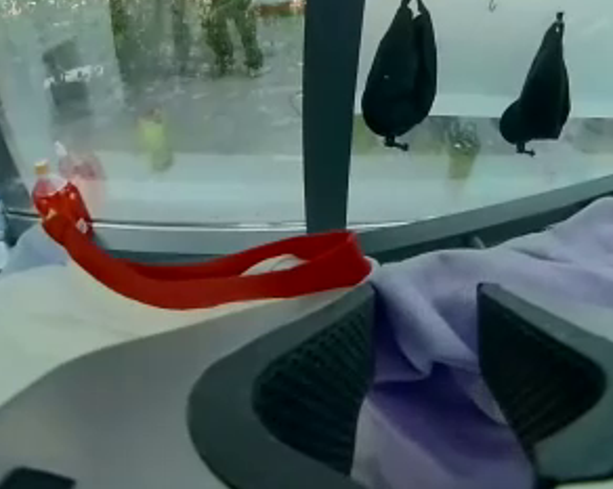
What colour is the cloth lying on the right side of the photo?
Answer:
The cloth on the right is light purple.
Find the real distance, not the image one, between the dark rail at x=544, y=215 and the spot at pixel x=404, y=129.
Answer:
Roughly 0.396 m.
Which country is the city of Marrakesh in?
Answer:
Marrakesh is in Morocco.
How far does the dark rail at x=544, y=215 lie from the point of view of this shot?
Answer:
Looks like 0.183 m.
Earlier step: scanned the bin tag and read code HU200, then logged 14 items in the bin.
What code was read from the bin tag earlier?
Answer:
The code read from the bin tag was HU200.
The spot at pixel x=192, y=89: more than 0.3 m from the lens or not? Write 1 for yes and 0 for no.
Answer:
1
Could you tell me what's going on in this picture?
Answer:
A dark gripper is held over white and purple fabric with a red band, next to a window-like pane with a bottle by it and two dark objects hanging nearby.
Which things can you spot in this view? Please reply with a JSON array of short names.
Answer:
["gripper jaws", "purple cloth", "white cloth", "red band", "bottle", "window", "two dark hanging objects"]
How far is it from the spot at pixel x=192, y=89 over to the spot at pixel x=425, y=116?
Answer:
Just about 0.422 m.
